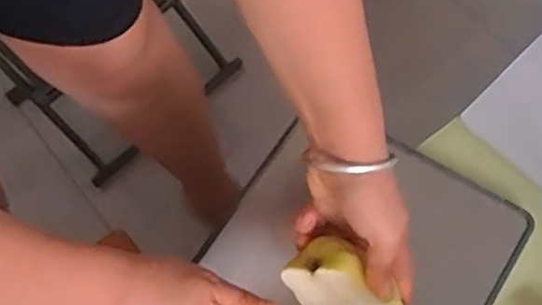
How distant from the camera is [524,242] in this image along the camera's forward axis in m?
0.535

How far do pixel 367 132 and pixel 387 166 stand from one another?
0.028 metres

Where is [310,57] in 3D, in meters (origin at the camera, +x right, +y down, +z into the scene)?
(0.026, -0.058, 0.406)

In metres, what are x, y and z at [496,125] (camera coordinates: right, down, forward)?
(0.222, -0.027, 0.612)

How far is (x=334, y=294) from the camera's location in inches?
18.40

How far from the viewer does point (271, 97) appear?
4.158 ft

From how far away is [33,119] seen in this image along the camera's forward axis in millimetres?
1308

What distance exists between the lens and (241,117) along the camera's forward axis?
4.261 feet

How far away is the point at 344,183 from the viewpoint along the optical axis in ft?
1.405

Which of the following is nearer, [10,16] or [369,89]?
[369,89]

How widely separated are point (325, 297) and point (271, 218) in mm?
444

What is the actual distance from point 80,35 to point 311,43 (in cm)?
35.8

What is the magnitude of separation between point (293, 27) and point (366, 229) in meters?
0.140

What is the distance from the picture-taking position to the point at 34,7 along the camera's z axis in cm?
64.7

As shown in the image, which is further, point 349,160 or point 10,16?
point 10,16

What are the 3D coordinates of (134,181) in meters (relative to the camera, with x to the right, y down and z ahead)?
(-0.226, 0.054, 1.149)

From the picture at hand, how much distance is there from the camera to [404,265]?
47.6cm

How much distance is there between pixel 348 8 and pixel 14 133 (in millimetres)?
1034

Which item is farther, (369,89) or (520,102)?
(520,102)

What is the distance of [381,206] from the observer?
0.425 metres

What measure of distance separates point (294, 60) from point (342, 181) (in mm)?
84
